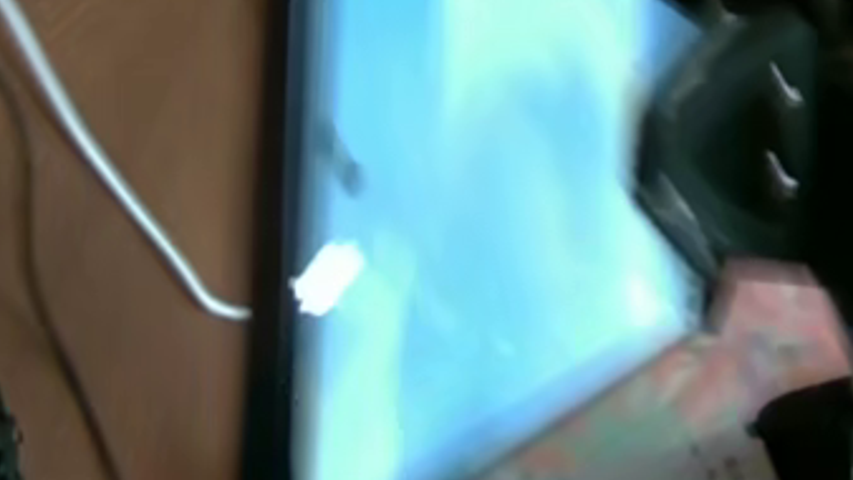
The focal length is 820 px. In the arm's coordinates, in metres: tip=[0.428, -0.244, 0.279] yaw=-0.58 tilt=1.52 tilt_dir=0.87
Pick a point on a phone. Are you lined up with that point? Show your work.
Phone: at (445, 84)
Spot straight below the gripper: left of the picture
Offset right in the picture ≈ -0.031 m (measured parallel to the ground, though from here the point appears right of the landing spot)
Offset up in the picture ≈ 0.018 m
Picture right, in the arm's axes = (cos(yaw), sin(yaw)) = (cos(-0.58), sin(-0.58)) = (0.836, -0.548)
Picture up, in the arm's axes = (-sin(yaw), cos(yaw)) = (0.548, 0.836)
Move = offset right × picture right + offset up × picture up = -0.031 × (0.836, -0.548) + 0.018 × (0.548, 0.836) = (-0.016, 0.032) m
Target = tip + move = (0.428, -0.244) + (-0.016, 0.032) = (0.412, -0.212) m
Length of the move = √((-0.016)² + 0.032²) = 0.036 m
Lined up (within 0.02 m)? 0.036 ≥ 0.02, so no
